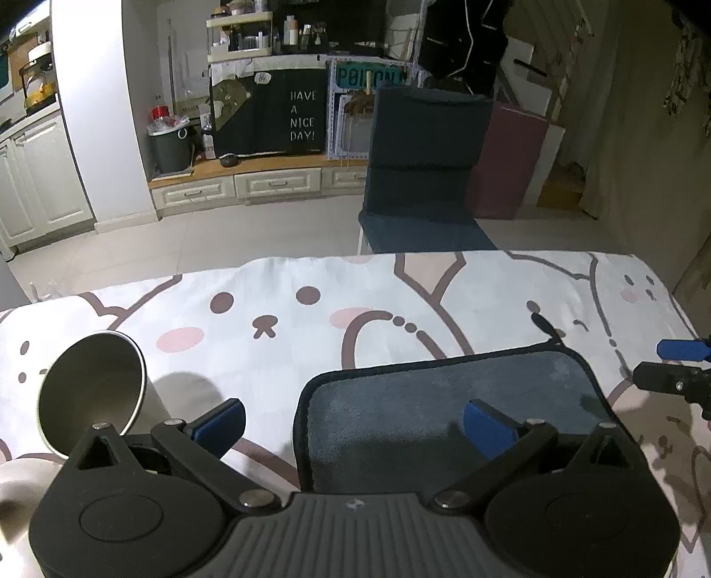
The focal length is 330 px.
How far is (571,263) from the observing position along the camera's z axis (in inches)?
16.98

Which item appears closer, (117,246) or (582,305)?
(582,305)

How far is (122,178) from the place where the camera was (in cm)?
138.5

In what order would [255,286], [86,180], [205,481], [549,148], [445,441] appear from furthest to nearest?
[549,148]
[86,180]
[255,286]
[445,441]
[205,481]

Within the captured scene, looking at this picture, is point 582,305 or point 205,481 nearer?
point 205,481

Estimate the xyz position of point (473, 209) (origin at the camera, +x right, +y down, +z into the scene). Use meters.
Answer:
(0.719, -0.703, 1.838)

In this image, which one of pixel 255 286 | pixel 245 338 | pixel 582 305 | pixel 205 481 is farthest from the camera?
pixel 582 305

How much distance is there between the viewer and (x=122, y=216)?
1.557 m

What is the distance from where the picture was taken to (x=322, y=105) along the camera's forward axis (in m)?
1.474

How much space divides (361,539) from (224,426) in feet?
0.283

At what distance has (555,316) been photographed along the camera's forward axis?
0.354 metres

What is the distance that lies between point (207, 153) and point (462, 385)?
1.932 m

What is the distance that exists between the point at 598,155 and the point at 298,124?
244.6cm

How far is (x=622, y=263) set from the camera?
18.17 inches

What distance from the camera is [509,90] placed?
142.1cm

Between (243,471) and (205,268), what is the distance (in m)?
1.400

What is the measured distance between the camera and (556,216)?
2.114 metres

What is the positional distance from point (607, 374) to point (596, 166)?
2.875 m

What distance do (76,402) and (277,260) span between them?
26.0 cm

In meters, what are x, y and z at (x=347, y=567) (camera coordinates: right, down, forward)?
(-0.001, 0.038, 0.042)

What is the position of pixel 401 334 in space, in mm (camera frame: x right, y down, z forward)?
(44, 9, 316)

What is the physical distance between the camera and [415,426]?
25.1cm
